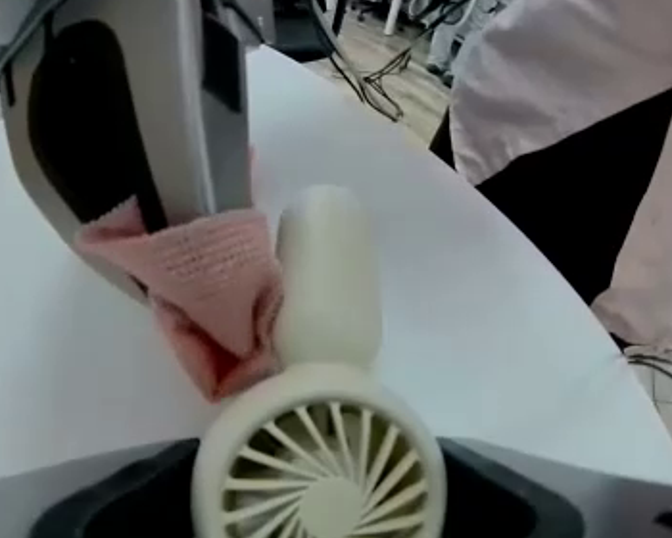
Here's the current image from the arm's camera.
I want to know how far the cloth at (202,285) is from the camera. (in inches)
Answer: Looks like 2.7in.
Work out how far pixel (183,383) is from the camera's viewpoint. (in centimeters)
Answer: I'd say 10.2cm.
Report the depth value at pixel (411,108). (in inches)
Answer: 58.5in or so.
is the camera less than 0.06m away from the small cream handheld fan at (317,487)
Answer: Nope.
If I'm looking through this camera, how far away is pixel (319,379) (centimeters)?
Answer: Roughly 8.5cm from the viewpoint.
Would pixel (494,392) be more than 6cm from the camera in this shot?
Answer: Yep.
